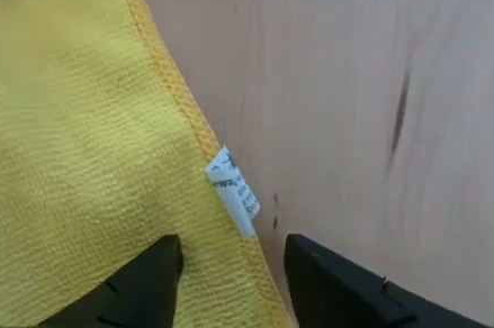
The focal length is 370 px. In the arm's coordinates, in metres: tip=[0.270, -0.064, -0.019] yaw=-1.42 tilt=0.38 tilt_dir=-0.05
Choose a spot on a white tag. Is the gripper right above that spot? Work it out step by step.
White tag: pixel (233, 193)
Spot straight below the gripper: (228, 255)
Gap right in the image ~ 0.000 m
Gap up in the image ~ 0.019 m
Image right, in the arm's axes = (cos(yaw), sin(yaw)) = (cos(-1.42), sin(-1.42)) = (0.150, -0.989)
Image up, in the arm's axes = (-sin(yaw), cos(yaw)) = (0.989, 0.150)
Move = gap right * image right + gap up * image up = 0.000 * (0.150, -0.989) + 0.019 * (0.989, 0.150) = (0.019, 0.003) m
Goal = tip + move = (0.270, -0.064) + (0.019, 0.003) = (0.289, -0.061) m
Length of the move = sqrt(0.019**2 + 0.003**2) = 0.019 m
Lined up (within 0.02 m)? 0.019 < 0.02, so yes
